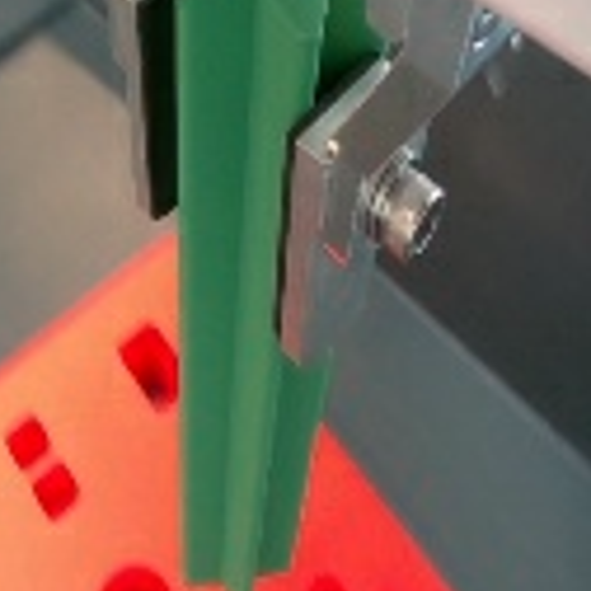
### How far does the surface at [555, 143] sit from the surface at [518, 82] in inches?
1.2 inches

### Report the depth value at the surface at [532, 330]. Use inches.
17.1 inches

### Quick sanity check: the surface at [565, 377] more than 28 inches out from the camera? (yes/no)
no

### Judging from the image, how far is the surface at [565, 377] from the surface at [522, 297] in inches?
1.6 inches

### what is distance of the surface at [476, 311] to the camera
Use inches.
17.8 inches

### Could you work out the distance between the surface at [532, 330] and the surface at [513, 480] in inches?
2.6 inches

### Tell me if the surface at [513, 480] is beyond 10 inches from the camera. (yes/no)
yes

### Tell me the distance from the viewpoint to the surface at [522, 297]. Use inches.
17.0 inches

